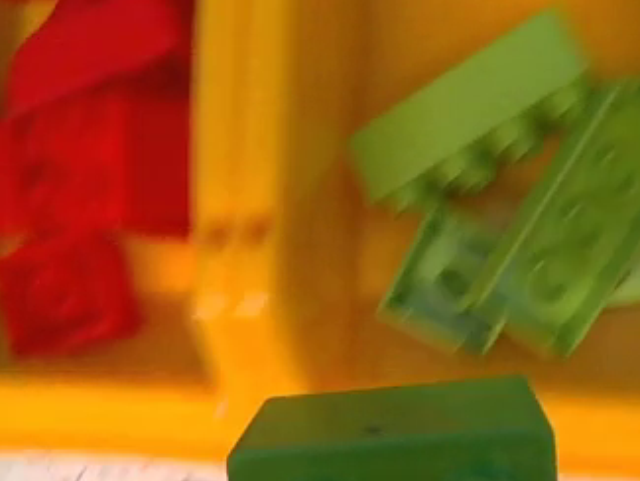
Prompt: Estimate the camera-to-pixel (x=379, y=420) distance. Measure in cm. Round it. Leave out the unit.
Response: 8

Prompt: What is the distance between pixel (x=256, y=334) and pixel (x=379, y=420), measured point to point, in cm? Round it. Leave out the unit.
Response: 9

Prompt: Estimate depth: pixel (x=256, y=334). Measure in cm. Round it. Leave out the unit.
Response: 17

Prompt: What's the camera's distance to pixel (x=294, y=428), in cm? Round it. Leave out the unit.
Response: 8

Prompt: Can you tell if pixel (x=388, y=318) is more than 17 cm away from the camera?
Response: Yes.

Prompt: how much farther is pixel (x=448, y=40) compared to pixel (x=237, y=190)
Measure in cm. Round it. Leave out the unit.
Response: 7

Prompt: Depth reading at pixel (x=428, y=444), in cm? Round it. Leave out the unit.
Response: 7

